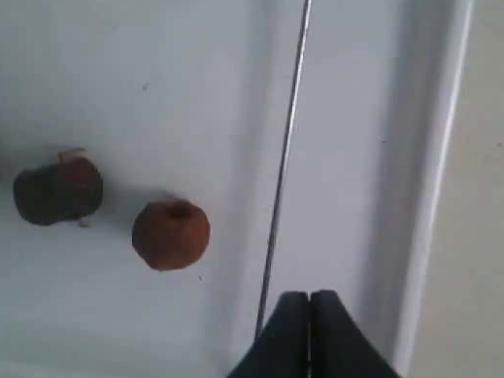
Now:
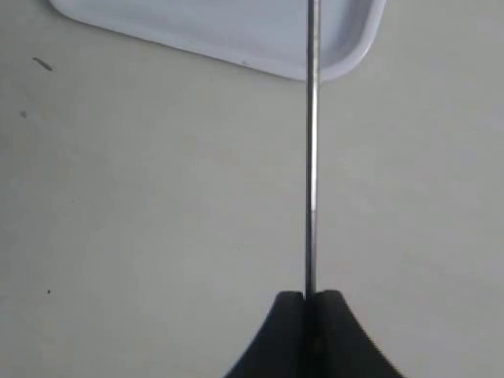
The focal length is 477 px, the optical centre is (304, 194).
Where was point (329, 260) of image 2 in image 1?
out of view
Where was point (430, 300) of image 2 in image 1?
out of view
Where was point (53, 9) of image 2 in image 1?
out of view
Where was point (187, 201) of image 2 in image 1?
out of view
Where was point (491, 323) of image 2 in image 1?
out of view
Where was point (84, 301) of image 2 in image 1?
out of view
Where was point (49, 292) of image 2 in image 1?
out of view
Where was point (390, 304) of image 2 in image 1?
out of view
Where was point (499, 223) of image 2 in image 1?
out of view
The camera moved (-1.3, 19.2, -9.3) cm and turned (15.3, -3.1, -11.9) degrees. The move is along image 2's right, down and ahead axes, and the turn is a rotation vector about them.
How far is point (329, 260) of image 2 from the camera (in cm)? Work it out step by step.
Match in image 1: out of view, so can't triangulate
Estimated depth ≈ 26.0 cm
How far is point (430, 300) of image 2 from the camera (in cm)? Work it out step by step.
Match in image 1: out of view, so can't triangulate
Estimated depth ≈ 25.1 cm
